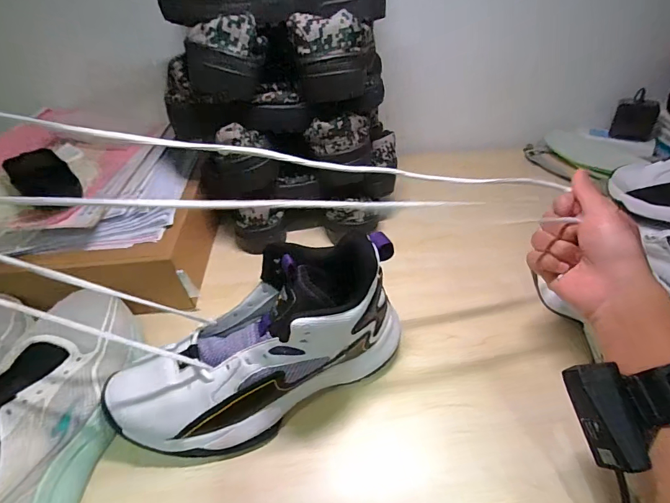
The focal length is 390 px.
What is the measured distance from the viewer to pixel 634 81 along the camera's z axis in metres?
0.64

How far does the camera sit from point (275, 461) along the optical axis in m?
0.35

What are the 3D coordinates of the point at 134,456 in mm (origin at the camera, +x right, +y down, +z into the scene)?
(-180, 185, 366)

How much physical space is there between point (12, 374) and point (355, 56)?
0.43 m

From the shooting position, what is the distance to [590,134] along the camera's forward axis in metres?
0.70

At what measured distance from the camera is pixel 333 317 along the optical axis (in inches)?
12.23

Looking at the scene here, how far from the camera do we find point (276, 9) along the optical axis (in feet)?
1.34

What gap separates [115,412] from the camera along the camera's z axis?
0.34 meters

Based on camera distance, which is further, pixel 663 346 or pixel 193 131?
pixel 193 131

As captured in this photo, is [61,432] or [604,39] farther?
[604,39]

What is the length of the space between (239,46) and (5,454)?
0.38 m

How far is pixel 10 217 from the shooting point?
451 mm

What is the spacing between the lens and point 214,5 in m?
0.42

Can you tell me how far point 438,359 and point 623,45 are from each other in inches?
24.08

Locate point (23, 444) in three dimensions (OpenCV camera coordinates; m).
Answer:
(-0.224, 0.140, 0.300)

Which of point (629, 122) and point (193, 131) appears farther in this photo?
point (629, 122)

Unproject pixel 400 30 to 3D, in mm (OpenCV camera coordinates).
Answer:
(117, -387, 678)

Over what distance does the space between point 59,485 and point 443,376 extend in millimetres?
336

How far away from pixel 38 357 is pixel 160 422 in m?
0.13

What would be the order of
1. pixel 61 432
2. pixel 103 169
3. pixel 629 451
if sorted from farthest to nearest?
pixel 103 169 → pixel 61 432 → pixel 629 451

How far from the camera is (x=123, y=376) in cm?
36.7

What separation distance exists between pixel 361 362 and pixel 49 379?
27.3cm

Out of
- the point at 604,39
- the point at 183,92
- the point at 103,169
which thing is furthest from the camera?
the point at 604,39
